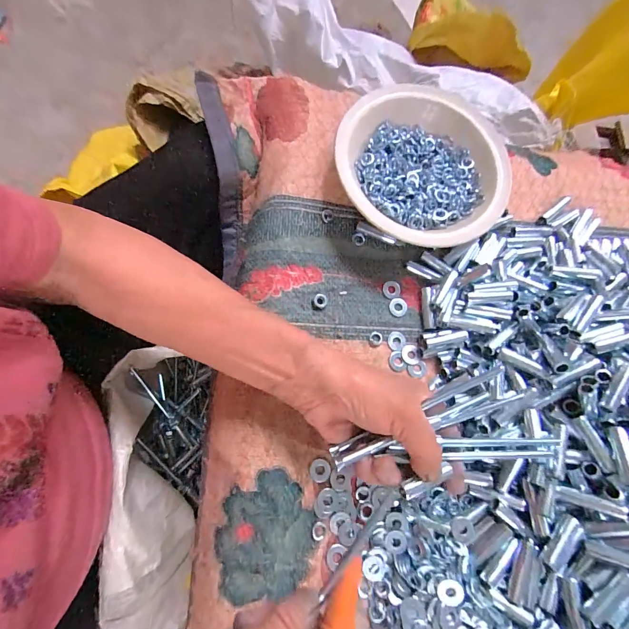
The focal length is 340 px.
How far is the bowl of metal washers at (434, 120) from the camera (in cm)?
34.4
